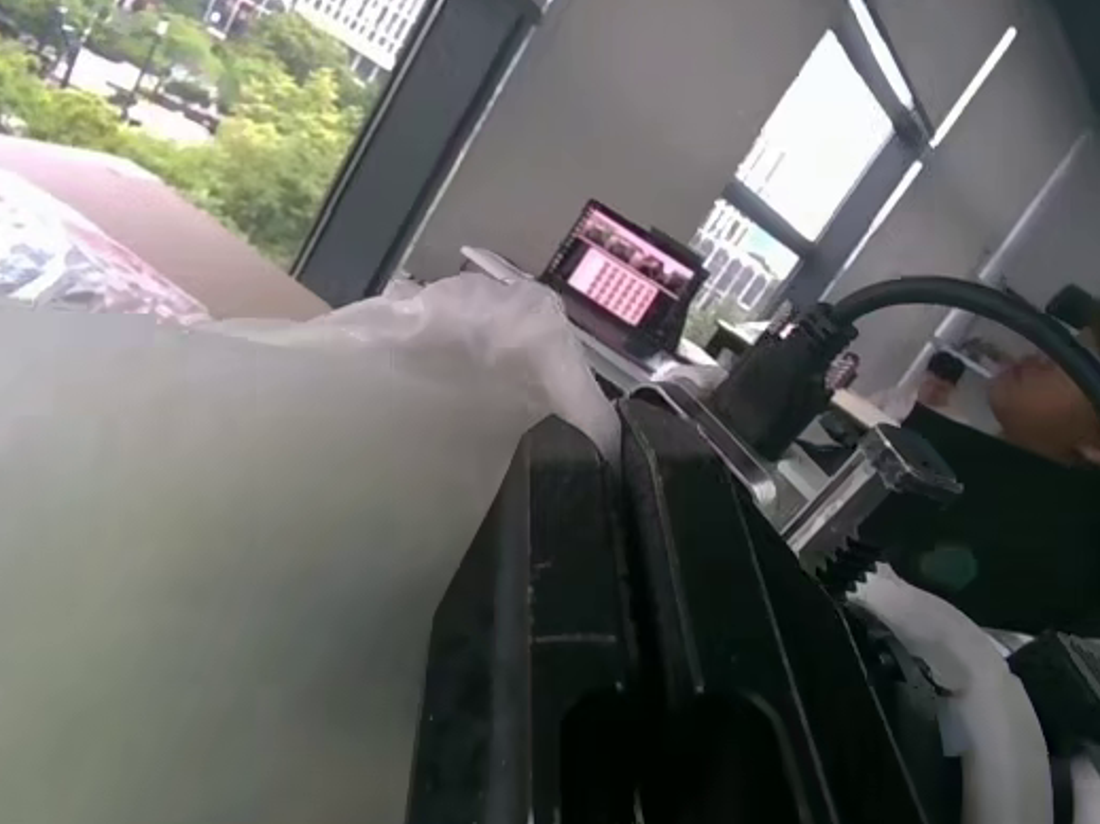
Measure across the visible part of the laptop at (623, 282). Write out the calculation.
Real size ≈ 21.1 cm
Edge pixels: (560, 246), (685, 318)
Size in the image = sqrt((685 - 560)^2 + (318 - 246)^2) = 144 px
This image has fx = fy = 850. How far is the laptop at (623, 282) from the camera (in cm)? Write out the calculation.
Depth = focal length * real size / size in the image = 850 * 21.1 / 144 = 124.5 cm
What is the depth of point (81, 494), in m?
0.079
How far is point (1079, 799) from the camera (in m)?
0.159
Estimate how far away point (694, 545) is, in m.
0.066
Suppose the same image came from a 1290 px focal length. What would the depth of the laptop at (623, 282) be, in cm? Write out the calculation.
Depth = focal length * real size / size in the image = 1290 * 21.1 / 144 = 189.0 cm
